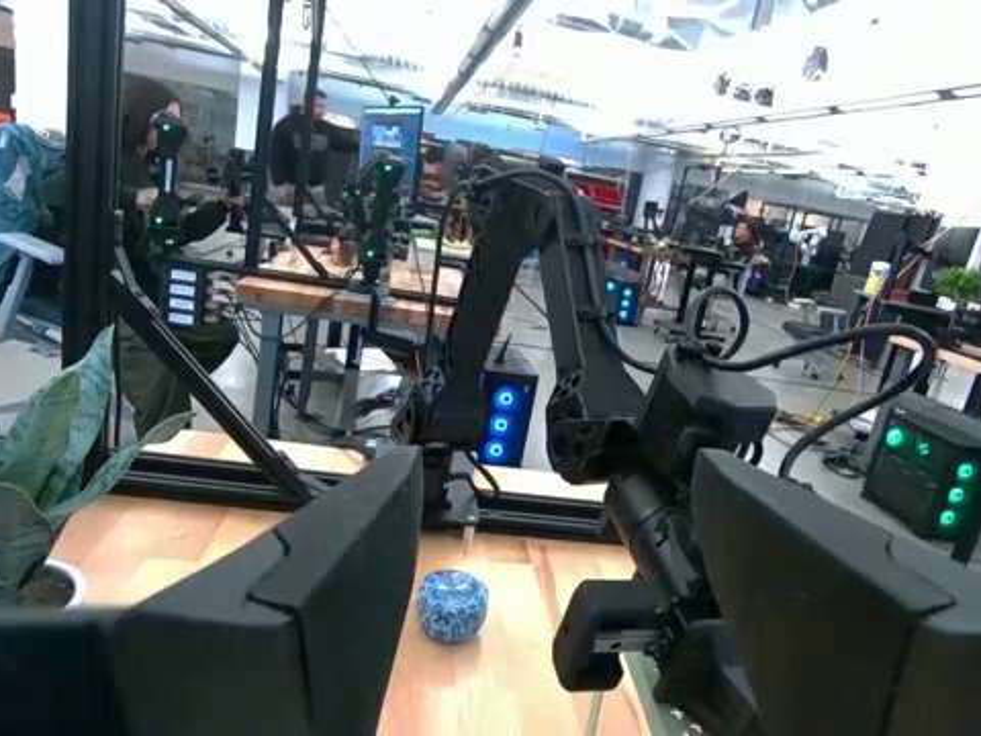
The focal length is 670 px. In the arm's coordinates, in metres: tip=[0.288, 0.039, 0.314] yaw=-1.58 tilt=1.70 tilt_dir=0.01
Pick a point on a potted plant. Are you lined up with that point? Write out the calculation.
Potted plant: at (1, 489)
Where the gripper would land if lowered straight down: below the image
Error right in the image ≈ -0.263 m
Error up in the image ≈ 0.231 m
Image right, in the arm's axes = (cos(yaw), sin(yaw)) = (cos(-1.58), sin(-1.58)) = (-0.009, -1.000)
Image up, in the arm's axes = (-sin(yaw), cos(yaw)) = (1.000, -0.009)
Move = error right * image right + error up * image up = -0.263 * (-0.009, -1.000) + 0.231 * (1.000, -0.009) = (0.233, 0.261) m
New position = tip + move = (0.288, 0.039) + (0.233, 0.261) = (0.521, 0.300) m
Distance to move = sqrt(0.233^2 + 0.261^2) = 0.350 m
Lined up (within 0.02 m)? 0.350 >= 0.02, so no
